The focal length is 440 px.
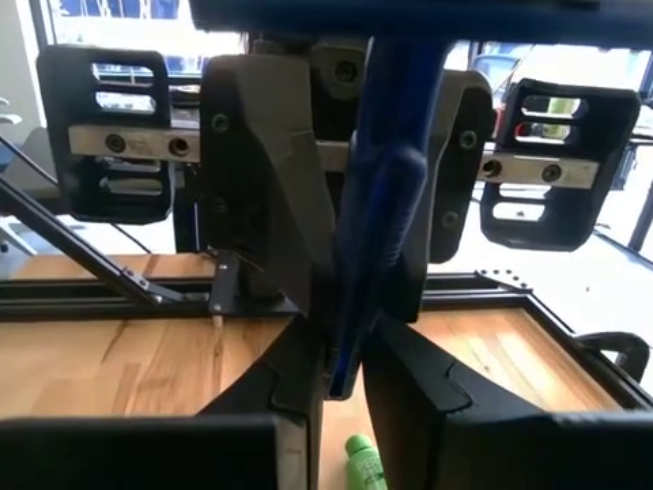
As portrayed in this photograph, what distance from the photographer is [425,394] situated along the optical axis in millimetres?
64

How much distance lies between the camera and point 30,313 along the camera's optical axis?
510mm

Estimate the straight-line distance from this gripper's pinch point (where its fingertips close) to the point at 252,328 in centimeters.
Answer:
44.2

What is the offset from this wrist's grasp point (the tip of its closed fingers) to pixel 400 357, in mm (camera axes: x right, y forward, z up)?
(7, -34, -1)

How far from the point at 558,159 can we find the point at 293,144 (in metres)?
0.100

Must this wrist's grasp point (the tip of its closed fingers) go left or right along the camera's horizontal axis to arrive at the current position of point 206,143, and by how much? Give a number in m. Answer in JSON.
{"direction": "left", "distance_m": 0.041}

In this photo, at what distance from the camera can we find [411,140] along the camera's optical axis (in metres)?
0.061

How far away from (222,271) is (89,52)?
48.6 centimetres

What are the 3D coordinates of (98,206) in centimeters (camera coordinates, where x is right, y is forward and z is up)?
(-8.1, 15.2, 1.4)

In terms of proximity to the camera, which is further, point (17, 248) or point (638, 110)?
point (17, 248)

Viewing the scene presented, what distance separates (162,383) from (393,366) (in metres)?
0.421

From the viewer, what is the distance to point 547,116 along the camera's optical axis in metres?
0.154

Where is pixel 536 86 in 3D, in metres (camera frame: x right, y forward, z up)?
(0.072, 0.153, 0.054)

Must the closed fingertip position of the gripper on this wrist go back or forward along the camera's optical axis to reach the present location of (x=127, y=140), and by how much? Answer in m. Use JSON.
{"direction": "forward", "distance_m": 0.032}

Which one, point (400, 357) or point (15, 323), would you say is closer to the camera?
point (400, 357)

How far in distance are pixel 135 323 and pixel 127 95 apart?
442 millimetres

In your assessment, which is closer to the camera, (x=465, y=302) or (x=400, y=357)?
(x=400, y=357)

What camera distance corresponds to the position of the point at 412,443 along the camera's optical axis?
0.228 feet

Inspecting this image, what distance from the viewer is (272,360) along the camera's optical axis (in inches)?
2.89

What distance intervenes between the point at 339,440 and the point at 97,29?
10.868 ft

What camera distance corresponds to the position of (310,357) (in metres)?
0.075

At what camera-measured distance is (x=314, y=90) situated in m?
0.147

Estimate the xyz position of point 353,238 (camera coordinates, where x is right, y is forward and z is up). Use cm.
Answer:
(0.4, 7.2, 0.1)

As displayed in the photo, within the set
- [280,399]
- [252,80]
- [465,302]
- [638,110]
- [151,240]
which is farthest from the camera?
[151,240]

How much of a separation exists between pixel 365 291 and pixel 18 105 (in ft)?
11.443

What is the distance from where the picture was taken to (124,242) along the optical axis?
27.70 inches

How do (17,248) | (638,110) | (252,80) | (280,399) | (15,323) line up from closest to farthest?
(280,399) < (252,80) < (638,110) < (15,323) < (17,248)
